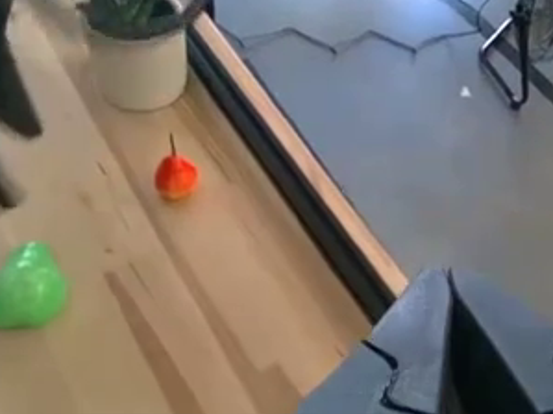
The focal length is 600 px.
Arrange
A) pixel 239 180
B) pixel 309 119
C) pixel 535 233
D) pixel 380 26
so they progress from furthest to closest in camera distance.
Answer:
pixel 380 26, pixel 309 119, pixel 535 233, pixel 239 180

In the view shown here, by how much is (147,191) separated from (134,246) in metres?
0.049

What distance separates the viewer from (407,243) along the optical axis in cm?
149.7

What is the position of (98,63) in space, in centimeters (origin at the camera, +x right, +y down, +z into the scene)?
(-13.7, -11.4, 50.4)

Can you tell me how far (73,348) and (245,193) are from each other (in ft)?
0.532

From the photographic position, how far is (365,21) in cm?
200.0

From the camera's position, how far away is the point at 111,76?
1.667ft

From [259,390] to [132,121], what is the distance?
252 mm

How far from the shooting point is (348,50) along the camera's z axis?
6.250 feet

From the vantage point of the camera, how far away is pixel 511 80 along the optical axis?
1.863m

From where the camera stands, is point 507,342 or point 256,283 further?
point 256,283

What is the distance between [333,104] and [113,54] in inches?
52.18

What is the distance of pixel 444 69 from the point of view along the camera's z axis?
1892mm

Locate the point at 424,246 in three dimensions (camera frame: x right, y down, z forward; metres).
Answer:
(0.378, 0.102, 1.492)

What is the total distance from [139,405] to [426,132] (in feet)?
4.819

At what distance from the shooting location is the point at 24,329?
42.0 cm

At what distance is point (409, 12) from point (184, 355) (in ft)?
6.223

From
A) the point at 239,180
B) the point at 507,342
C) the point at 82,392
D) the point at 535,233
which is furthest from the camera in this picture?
the point at 535,233

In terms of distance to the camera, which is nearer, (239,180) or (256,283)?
(256,283)

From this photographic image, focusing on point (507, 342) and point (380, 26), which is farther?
point (380, 26)

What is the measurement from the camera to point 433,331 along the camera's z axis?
0.246ft

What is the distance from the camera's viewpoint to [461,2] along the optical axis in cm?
210.8

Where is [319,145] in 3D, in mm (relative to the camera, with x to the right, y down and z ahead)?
(123, -172, 1671)
